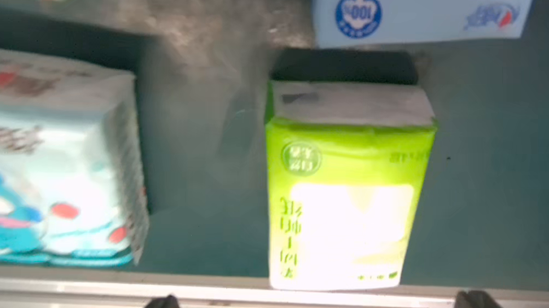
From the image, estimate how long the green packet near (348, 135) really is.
About 2.9 inches

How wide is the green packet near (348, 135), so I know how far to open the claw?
About 1.9 inches

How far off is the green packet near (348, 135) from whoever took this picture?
About 4.2 inches

